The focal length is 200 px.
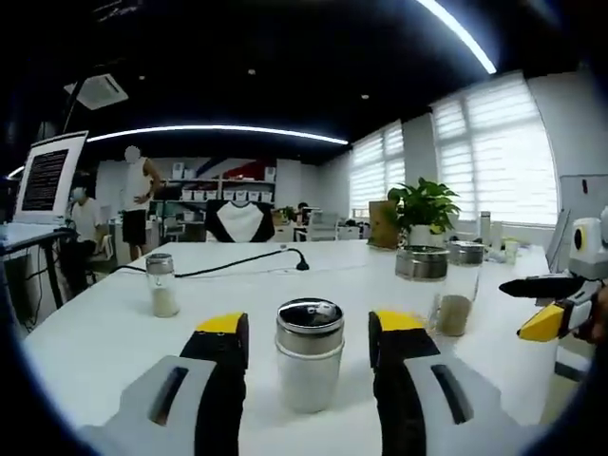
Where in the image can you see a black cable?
(235, 264)

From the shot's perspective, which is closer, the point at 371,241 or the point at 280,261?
the point at 280,261

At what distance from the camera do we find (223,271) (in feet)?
1.584

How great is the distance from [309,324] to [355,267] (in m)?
0.505

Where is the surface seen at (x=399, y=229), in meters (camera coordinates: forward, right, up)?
(0.902, 0.429, -0.016)

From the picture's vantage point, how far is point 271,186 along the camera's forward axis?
195.49 inches

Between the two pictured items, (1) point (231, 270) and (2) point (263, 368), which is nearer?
(2) point (263, 368)

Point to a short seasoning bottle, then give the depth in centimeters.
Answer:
(310, 356), 9.8 centimeters

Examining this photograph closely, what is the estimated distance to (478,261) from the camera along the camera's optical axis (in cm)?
17.2

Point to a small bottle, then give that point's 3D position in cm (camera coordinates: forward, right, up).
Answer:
[162, 286], at (21.1, -20.4, -8.3)

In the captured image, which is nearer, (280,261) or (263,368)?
(263,368)

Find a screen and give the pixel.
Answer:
(48, 180)

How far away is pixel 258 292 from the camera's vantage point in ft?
1.189

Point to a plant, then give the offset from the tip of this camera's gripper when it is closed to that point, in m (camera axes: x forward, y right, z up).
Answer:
(422, 204), offset (0.677, 0.506, 0.147)

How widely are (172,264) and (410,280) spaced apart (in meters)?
0.295

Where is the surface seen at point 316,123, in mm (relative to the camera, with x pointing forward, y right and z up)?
(3627, 120, 2036)

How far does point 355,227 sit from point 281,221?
127.8cm

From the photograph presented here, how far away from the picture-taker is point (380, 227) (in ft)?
3.213

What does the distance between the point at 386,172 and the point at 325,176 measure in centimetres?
233.4

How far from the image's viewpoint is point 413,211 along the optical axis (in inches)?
33.13

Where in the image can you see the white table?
[104,332]

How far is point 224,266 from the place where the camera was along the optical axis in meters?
0.440

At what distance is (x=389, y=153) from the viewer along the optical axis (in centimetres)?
317.0
